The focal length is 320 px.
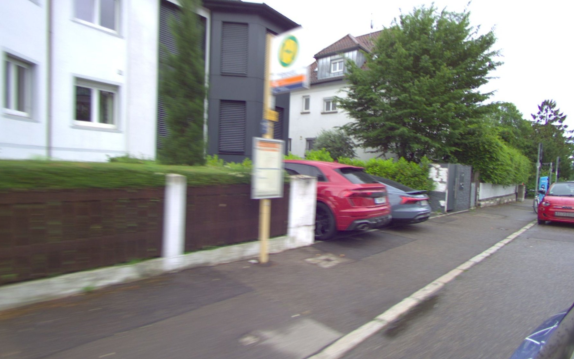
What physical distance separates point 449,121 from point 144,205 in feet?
46.9

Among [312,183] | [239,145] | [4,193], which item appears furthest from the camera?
[239,145]

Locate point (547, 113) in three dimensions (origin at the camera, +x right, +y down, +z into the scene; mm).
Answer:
(49778, -12168, 62797)

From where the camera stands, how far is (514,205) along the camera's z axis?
18.2 m

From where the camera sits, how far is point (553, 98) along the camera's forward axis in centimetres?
6293

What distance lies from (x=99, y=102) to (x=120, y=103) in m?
1.21

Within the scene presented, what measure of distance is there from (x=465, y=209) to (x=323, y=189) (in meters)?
9.81

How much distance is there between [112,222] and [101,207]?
227 mm

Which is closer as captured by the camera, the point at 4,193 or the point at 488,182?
the point at 4,193

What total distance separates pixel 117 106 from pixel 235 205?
8.34m

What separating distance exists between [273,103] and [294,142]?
2039 centimetres

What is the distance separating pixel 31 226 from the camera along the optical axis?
3.12 meters

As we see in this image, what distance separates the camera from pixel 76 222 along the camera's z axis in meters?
3.38

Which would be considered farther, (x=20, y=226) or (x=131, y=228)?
(x=131, y=228)

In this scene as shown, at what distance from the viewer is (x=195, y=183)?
4.42 m

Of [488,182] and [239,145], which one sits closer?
[239,145]

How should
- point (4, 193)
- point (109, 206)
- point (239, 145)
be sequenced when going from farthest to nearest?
point (239, 145)
point (109, 206)
point (4, 193)

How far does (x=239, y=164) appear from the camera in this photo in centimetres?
519

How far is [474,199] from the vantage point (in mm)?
14799

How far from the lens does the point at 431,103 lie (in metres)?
14.7

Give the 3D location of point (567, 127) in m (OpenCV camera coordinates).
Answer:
(50.87, -9.06, 59.52)

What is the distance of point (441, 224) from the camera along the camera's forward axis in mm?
9967

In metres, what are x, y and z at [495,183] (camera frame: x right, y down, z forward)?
(11.26, 0.22, 17.68)
